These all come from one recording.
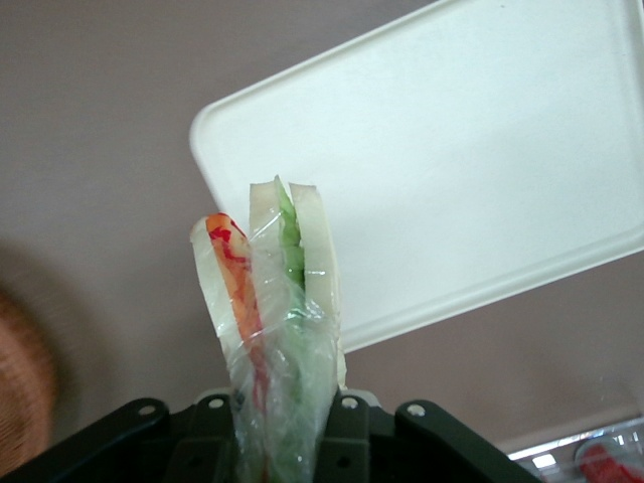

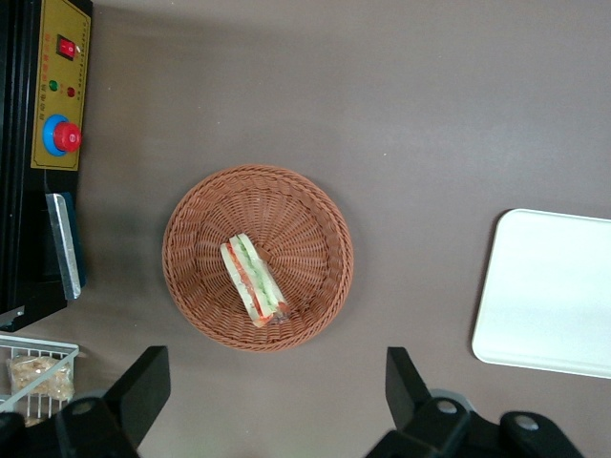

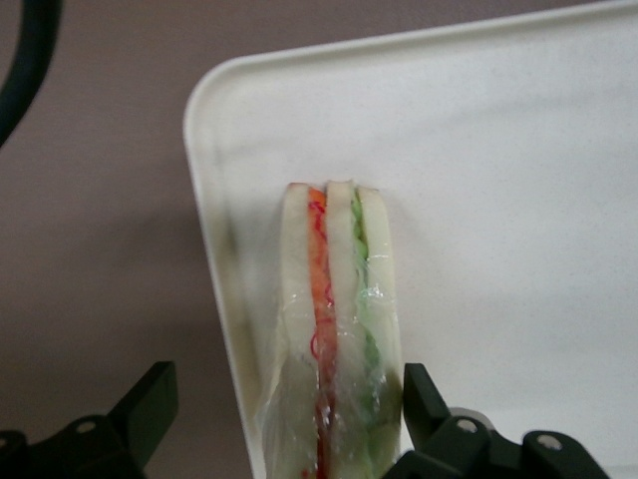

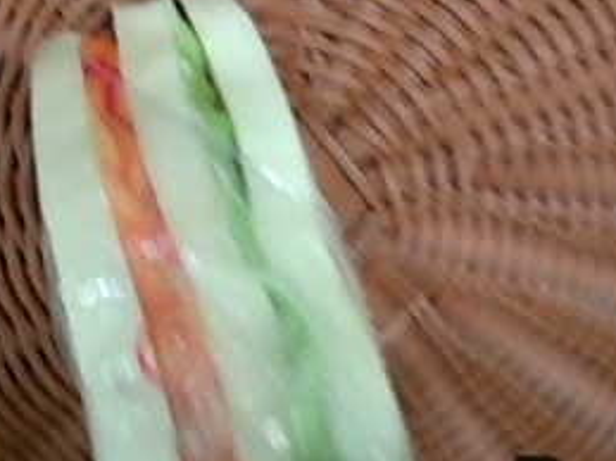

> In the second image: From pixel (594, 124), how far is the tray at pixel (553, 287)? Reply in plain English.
Measured in 3D, the distance from pixel (594, 124) to the tray at pixel (553, 287) is 0.260m.
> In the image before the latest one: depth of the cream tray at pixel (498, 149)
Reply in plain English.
From where the picture was taken, the cream tray at pixel (498, 149) is about 0.189m away.
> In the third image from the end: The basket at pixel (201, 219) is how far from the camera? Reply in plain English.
The camera sees the basket at pixel (201, 219) at a depth of 0.600m.
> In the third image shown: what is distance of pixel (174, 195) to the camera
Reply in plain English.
The z-distance from the camera to pixel (174, 195) is 0.207m.
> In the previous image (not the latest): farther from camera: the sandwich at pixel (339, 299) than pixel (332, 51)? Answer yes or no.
no
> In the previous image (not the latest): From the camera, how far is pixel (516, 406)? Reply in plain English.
Seen from the camera, pixel (516, 406) lies at a depth of 0.222m.
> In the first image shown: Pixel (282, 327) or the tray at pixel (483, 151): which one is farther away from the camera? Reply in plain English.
Comparing how far pixel (282, 327) and the tray at pixel (483, 151) are from the camera, the farther is the tray at pixel (483, 151).
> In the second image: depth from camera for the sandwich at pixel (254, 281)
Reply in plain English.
Along the camera's viewing axis, the sandwich at pixel (254, 281) is 0.533m out.
